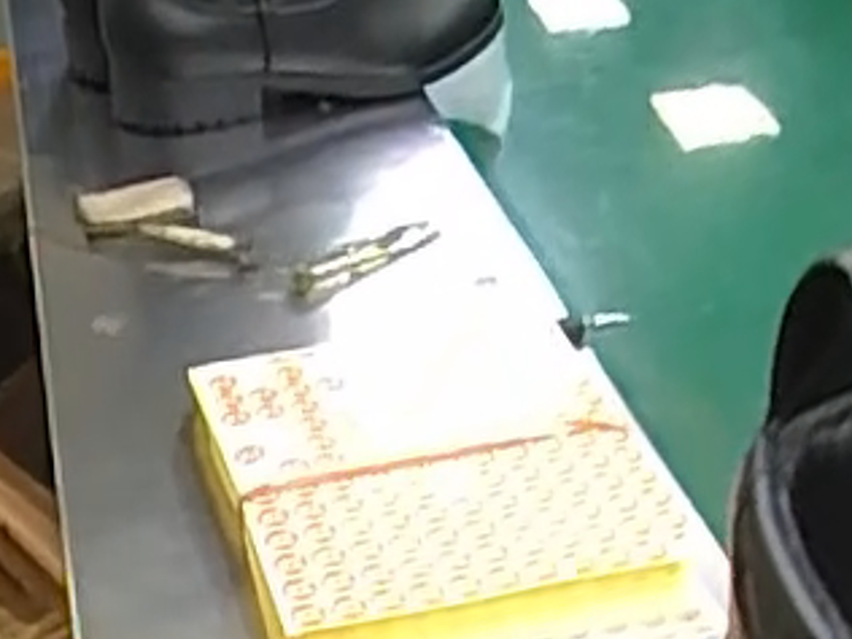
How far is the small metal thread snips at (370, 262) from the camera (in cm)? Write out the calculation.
Edge pixels: (289, 295), (430, 222)
Physical size ≈ 7.9 cm
Apparent size = √((430 − 289)² + (295 − 222)²) = 159 px
Focal length ≈ 1570 px
Depth = focal length × physical size ÷ apparent size = 1570 × 7.9 ÷ 159 = 78.0 cm
